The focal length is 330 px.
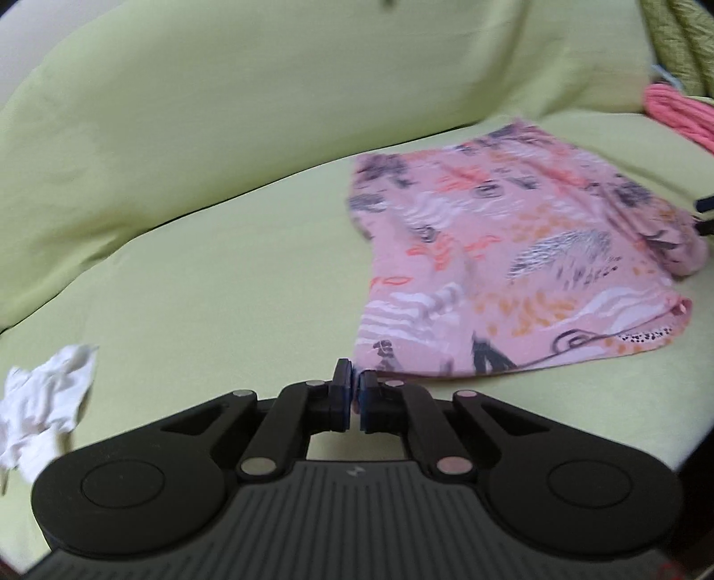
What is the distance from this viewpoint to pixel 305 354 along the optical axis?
0.801 feet

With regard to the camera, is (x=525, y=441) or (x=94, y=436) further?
(x=94, y=436)

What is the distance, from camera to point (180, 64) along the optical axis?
1.223ft

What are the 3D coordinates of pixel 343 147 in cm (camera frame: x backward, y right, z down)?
(-52.8, -2.8, -24.5)

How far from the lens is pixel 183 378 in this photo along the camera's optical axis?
249 mm

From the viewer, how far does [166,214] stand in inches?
20.02

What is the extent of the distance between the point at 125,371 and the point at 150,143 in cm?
37.7

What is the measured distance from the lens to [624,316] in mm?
194

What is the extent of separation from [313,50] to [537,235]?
44.0 centimetres

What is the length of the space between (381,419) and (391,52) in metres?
0.581

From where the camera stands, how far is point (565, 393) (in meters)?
0.173

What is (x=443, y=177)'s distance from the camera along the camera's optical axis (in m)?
0.391

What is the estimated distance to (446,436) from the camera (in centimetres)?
7.1

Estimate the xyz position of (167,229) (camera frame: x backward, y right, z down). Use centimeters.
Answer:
(-49.4, -32.9, -10.5)

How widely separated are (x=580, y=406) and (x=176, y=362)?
31.9cm

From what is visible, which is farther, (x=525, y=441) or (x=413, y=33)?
(x=413, y=33)

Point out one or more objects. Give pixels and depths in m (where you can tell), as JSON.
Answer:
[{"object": "yellow-green sofa", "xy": [214, 277], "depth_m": 0.350}, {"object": "pink printed garment", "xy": [504, 267], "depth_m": 0.259}, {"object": "crumpled white cloth", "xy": [45, 401]}]

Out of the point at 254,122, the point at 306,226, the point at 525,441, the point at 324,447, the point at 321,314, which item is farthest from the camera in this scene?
the point at 254,122
